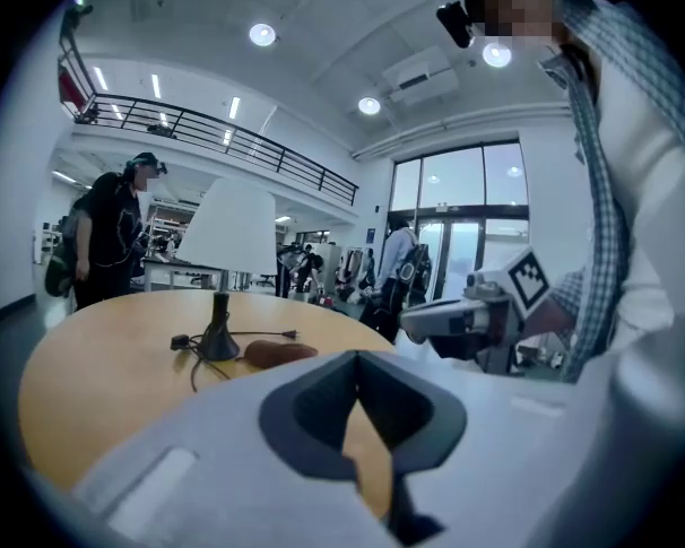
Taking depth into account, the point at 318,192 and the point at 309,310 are 3.8m apart.
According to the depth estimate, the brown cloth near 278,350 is 0.3m from the camera.
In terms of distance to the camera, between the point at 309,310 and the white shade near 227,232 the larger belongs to the point at 309,310.
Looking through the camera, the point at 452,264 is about 3.1m away.
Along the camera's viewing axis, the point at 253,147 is 3.0m out.
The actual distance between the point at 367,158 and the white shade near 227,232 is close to 5.6m.
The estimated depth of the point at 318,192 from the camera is 3.9m.
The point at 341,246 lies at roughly 5.3m from the camera.
